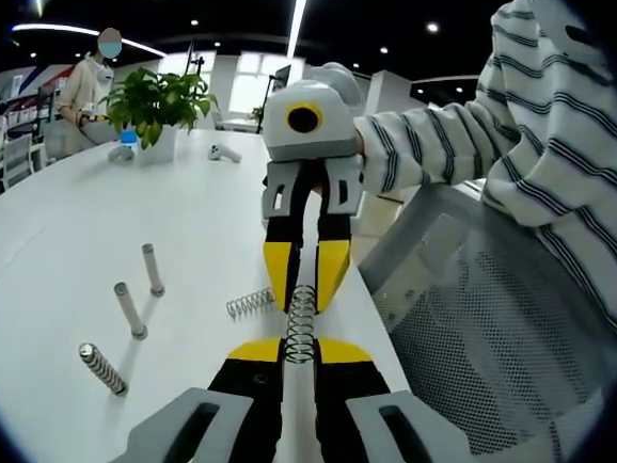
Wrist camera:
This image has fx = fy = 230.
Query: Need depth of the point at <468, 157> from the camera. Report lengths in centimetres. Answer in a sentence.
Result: I'd estimate 24.3 centimeters.
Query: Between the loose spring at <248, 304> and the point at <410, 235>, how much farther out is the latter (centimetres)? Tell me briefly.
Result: Close to 6.6 centimeters.
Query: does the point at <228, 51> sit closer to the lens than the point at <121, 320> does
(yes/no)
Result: no
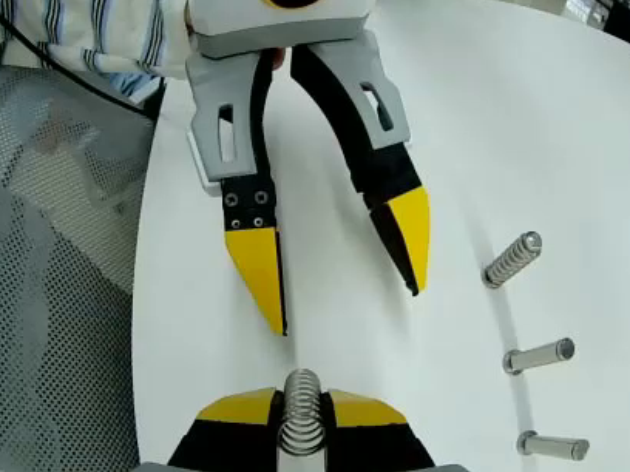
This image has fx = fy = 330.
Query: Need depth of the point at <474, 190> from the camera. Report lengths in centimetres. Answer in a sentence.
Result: I'd estimate 23.2 centimeters.
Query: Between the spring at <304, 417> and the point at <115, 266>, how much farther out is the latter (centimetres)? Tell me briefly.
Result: Close to 13.1 centimeters.
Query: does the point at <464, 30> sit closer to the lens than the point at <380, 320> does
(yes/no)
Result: no
